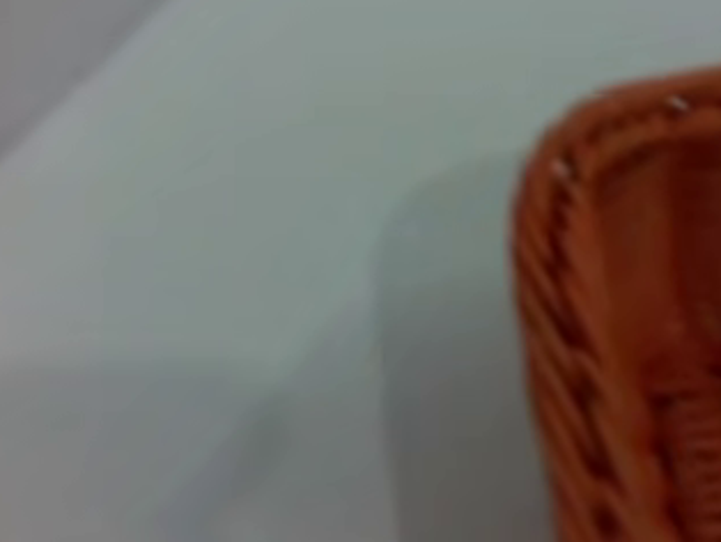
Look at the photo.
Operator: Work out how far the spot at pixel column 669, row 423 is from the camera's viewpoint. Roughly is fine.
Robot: 33 cm, roughly.
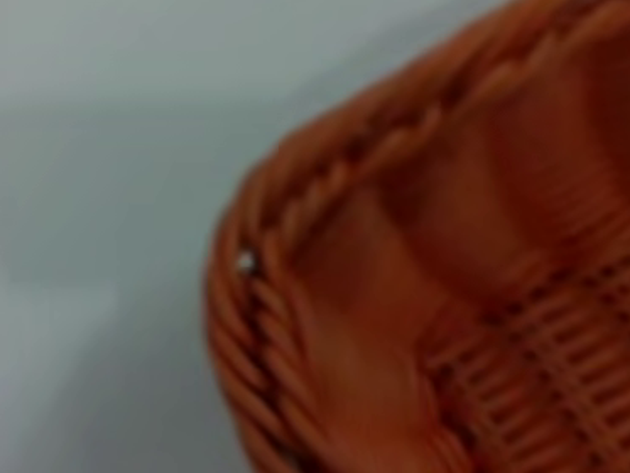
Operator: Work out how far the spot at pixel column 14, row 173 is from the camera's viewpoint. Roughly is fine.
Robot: 27 cm, roughly.
